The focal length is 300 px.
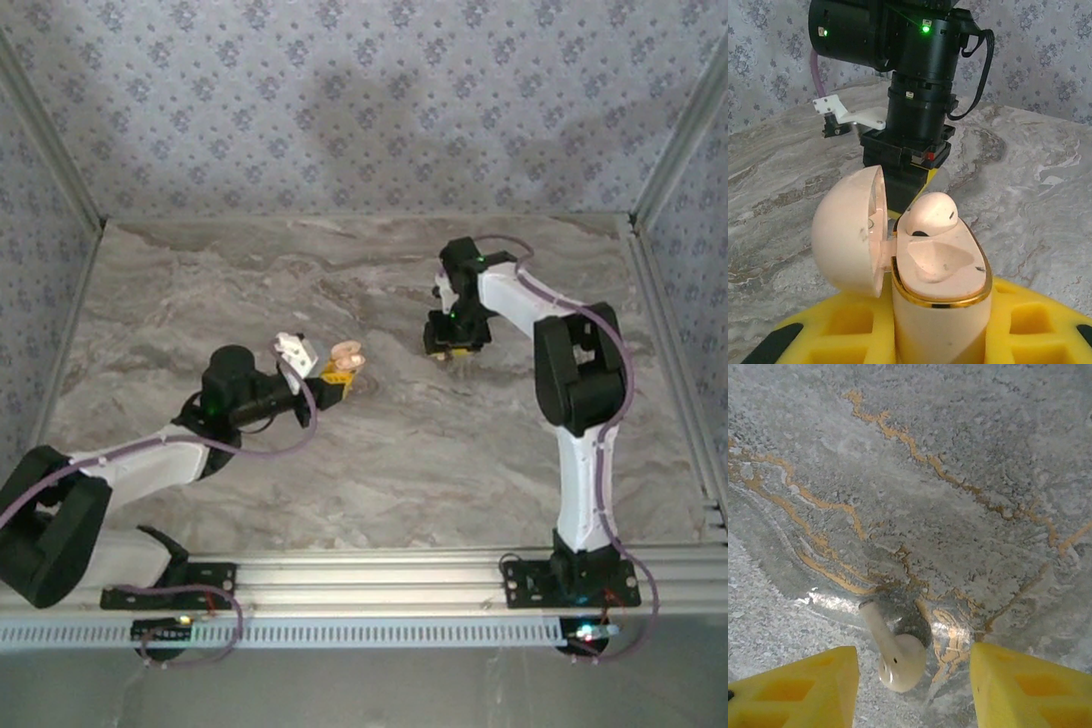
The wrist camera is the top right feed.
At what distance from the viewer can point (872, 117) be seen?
0.904ft

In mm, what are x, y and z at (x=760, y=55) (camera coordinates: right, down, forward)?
(-263, -223, 540)

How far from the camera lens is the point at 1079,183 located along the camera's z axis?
413mm

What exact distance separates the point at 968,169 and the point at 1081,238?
0.176 m

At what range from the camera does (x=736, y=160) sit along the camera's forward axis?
0.451 meters

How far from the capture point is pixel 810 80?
2.104ft

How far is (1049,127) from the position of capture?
54.7 centimetres

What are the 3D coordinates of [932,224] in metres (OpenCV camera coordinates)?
(0.005, 0.010, 0.069)

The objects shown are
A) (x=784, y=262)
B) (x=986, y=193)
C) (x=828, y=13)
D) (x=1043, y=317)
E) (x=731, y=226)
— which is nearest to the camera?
(x=1043, y=317)

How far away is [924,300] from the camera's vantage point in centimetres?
5.1

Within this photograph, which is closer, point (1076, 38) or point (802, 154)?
point (802, 154)

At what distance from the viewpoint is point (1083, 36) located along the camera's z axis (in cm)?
52.3

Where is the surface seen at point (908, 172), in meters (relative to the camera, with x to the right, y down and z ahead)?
(-0.001, -0.008, 0.263)

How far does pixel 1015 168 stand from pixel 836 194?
1.380 ft

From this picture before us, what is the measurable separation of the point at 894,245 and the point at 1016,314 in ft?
0.099

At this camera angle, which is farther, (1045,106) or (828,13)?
(1045,106)

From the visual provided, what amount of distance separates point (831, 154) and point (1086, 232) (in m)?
0.367

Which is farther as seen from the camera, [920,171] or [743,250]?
[743,250]

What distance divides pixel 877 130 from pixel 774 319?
185 mm

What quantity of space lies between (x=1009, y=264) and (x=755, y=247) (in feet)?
0.879

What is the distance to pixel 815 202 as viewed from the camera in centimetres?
38.1

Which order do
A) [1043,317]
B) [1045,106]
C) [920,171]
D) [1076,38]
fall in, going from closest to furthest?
[1043,317] < [920,171] < [1076,38] < [1045,106]

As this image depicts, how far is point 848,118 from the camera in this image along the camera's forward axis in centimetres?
27.9
